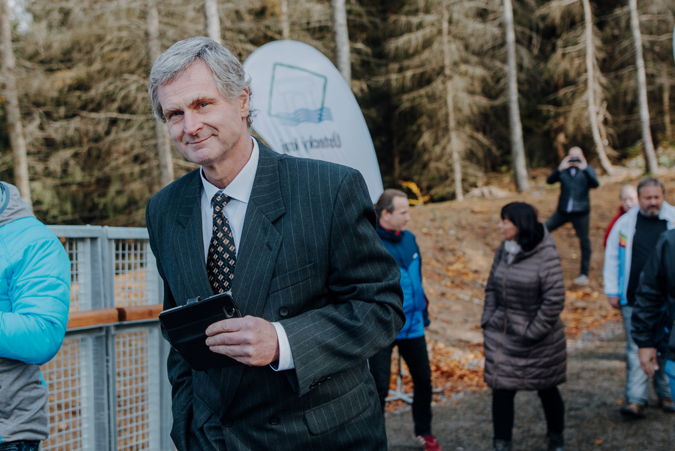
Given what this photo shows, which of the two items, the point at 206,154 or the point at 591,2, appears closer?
the point at 206,154

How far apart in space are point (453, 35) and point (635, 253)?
16133mm

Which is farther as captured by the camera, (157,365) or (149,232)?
(157,365)

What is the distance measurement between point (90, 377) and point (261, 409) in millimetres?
3028

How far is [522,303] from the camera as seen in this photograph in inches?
223

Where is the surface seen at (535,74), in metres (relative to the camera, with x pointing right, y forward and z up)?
(5.97, 23.54, 4.59)

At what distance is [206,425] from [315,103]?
16.5 feet

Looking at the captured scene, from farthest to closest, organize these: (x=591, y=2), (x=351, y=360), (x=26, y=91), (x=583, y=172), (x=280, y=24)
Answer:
(x=591, y=2)
(x=280, y=24)
(x=26, y=91)
(x=583, y=172)
(x=351, y=360)

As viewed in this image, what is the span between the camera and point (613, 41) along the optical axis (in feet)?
76.8

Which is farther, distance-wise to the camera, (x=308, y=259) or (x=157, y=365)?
(x=157, y=365)

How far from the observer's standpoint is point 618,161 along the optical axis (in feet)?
77.8

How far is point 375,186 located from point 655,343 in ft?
9.05

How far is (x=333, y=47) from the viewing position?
65.6ft

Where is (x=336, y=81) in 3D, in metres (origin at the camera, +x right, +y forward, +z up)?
(-0.01, 6.83, 1.29)

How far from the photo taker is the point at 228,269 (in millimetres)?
2027

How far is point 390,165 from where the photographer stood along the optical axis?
25752mm

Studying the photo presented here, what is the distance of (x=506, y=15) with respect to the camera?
2051 cm

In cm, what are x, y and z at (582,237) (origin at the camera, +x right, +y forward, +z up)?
(394, 1256, -20)

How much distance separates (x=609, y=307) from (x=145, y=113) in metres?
10.6

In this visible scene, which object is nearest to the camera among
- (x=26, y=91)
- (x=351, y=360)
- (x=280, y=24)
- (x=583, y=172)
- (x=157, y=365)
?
(x=351, y=360)

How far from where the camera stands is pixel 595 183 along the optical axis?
39.6ft

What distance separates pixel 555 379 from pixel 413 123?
18797 mm

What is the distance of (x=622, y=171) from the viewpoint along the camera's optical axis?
68.1 feet
